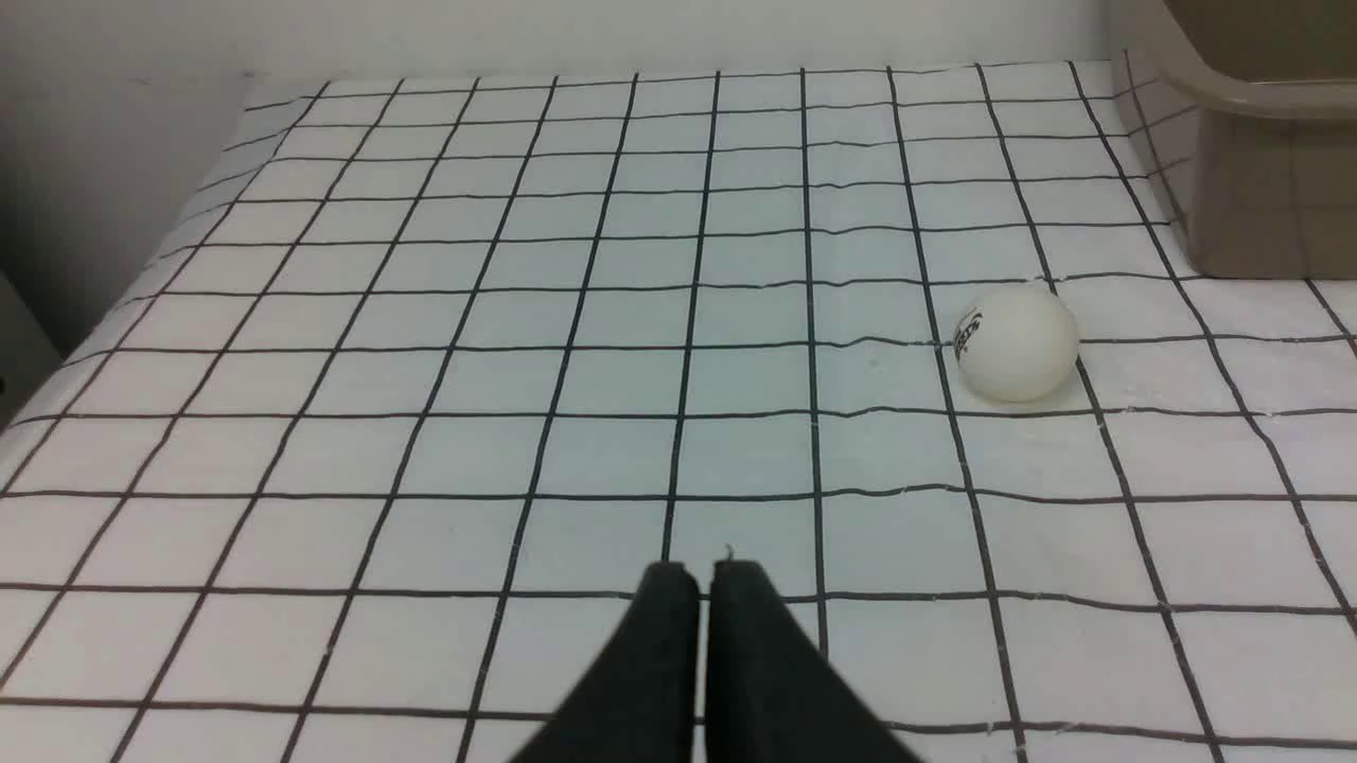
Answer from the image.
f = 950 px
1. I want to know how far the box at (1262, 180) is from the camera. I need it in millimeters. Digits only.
336
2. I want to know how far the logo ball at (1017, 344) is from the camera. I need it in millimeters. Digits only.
315
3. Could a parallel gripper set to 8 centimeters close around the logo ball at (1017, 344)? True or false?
True.
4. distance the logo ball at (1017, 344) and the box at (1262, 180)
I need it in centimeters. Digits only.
11.2
